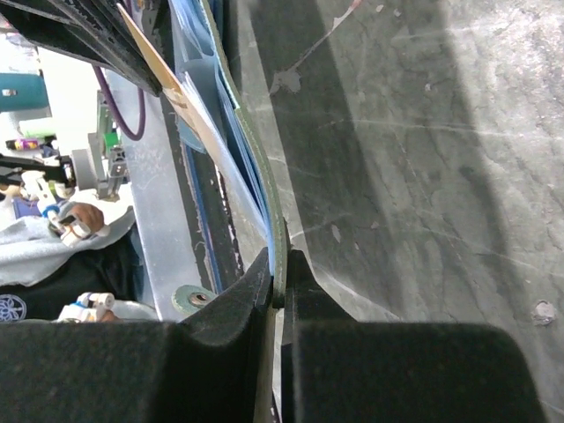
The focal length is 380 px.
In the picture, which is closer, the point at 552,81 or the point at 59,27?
the point at 552,81

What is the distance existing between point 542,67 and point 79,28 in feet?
0.57

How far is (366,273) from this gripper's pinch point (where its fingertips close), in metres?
0.04

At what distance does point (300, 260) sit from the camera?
12.8cm

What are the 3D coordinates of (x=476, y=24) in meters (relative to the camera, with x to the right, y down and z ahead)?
(0.055, -0.053, 0.104)

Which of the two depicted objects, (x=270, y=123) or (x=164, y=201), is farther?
(x=164, y=201)

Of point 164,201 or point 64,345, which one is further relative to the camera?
point 164,201

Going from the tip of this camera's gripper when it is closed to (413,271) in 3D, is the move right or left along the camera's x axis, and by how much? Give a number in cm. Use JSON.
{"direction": "right", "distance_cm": 4.9}

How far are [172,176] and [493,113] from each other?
1.247 ft

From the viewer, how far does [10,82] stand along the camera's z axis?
2314 mm

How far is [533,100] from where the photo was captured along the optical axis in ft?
0.31

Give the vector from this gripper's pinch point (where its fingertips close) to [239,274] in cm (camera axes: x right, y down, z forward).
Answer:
(-3.5, 3.3, 16.3)

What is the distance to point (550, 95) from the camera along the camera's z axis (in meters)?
0.09

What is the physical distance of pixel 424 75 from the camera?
0.403 ft

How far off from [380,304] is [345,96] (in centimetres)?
9.0

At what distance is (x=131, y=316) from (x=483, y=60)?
111.9 centimetres

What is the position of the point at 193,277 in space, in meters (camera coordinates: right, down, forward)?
(-0.101, 0.075, 0.440)

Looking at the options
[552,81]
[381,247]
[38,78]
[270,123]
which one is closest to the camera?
[552,81]

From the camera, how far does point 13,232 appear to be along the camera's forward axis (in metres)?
1.09

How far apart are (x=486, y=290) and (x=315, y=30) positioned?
127 millimetres

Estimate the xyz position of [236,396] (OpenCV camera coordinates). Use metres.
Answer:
(-0.007, 0.027, 0.057)

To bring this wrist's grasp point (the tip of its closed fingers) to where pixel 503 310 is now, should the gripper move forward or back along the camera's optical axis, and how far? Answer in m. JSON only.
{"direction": "back", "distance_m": 0.037}

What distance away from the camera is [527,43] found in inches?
3.69

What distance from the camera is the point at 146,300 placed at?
42.46 inches

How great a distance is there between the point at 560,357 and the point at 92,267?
3.843ft

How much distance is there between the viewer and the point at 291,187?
212 mm

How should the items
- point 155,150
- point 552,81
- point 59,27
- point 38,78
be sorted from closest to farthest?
point 552,81, point 59,27, point 155,150, point 38,78
